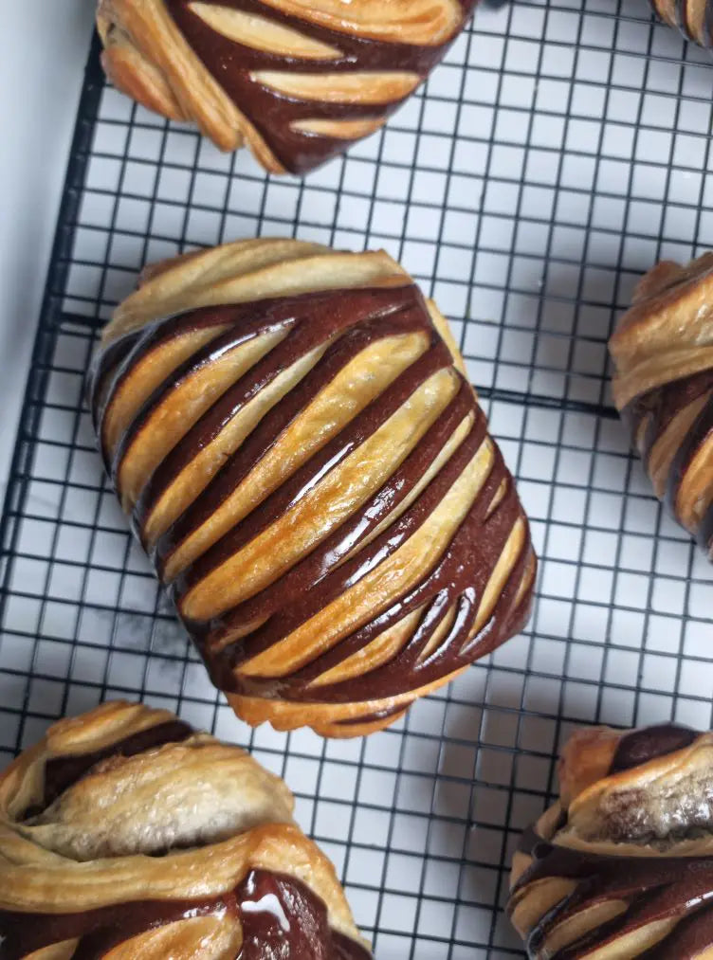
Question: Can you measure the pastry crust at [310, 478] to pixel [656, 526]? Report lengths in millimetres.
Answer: Looks like 110 millimeters.

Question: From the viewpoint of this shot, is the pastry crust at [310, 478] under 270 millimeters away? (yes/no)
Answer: no

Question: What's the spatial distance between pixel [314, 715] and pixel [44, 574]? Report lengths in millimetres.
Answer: Best guess: 87 millimeters.

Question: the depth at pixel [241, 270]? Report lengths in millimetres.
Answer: 391 millimeters from the camera.

